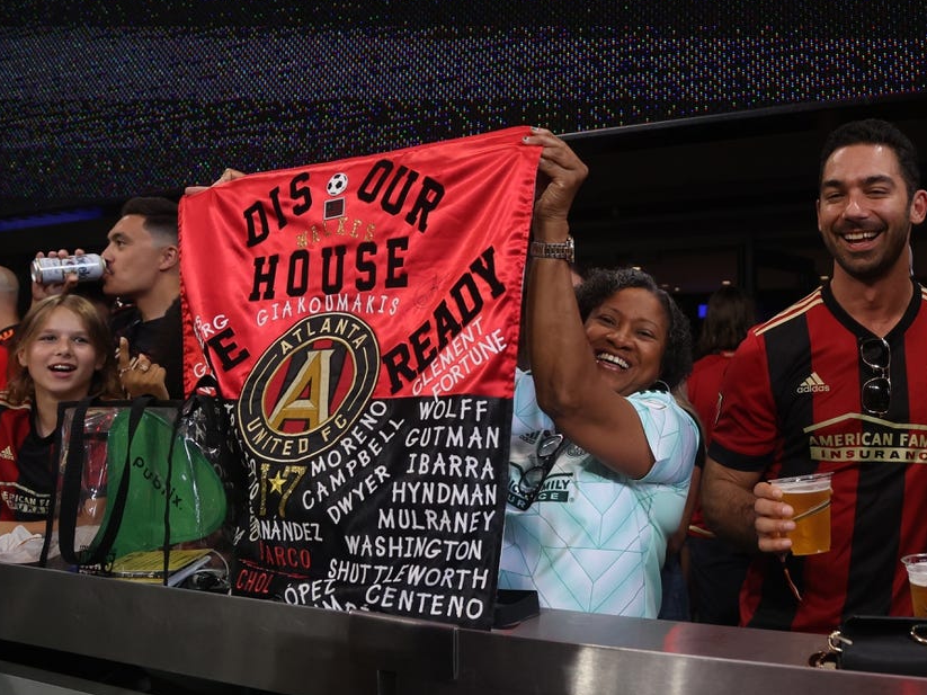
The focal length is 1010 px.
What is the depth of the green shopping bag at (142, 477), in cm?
169.0
